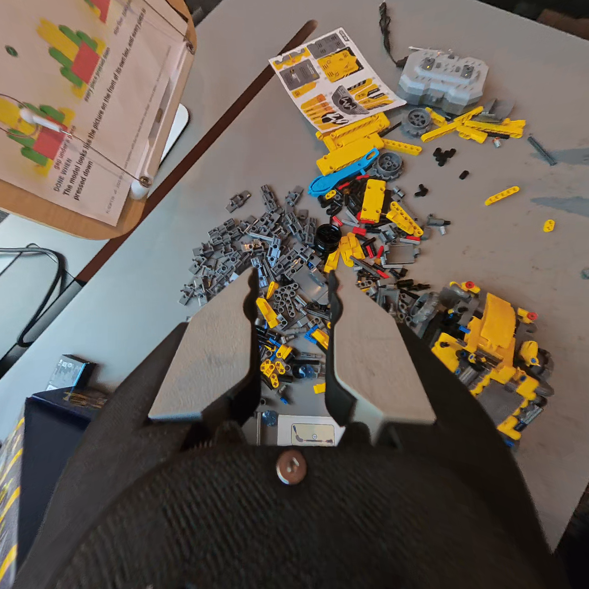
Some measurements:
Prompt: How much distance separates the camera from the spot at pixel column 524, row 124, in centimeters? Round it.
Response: Close to 32 centimeters.

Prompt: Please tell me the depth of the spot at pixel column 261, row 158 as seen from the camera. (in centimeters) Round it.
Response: 35 centimeters, roughly.

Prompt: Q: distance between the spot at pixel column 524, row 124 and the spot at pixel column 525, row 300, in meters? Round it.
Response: 0.23 meters

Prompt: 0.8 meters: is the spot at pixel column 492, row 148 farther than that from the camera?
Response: No

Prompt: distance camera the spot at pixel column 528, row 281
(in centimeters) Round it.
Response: 29 centimeters, roughly.

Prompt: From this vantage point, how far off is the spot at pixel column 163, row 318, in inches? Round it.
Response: I'd say 12 inches.

